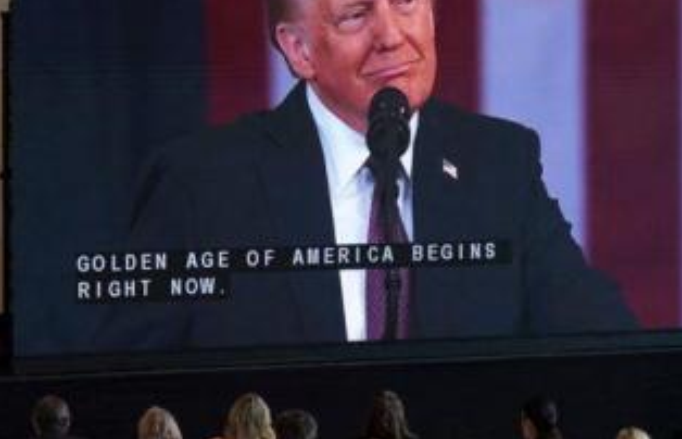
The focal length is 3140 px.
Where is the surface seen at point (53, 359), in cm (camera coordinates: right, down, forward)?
(-166, 81, 1815)

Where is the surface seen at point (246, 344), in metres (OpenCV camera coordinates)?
(-0.56, 0.73, 18.49)

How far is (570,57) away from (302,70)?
69.0 inches

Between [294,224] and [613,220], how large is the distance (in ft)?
6.80

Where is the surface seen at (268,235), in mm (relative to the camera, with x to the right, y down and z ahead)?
(-426, 95, 18427)

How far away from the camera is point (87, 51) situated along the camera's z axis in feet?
59.0

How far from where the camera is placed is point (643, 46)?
19.2 m

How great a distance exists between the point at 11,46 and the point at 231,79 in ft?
4.31

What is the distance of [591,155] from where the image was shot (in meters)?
19.1

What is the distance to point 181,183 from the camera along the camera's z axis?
18258 millimetres

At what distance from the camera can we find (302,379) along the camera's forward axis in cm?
1840

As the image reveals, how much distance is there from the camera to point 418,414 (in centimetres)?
1872

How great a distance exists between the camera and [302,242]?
18.5m

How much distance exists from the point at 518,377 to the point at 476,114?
5.28ft

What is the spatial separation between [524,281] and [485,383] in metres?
0.69

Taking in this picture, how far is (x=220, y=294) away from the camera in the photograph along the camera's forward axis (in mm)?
18400

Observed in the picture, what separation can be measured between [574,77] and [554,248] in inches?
41.4

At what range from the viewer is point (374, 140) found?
729 inches
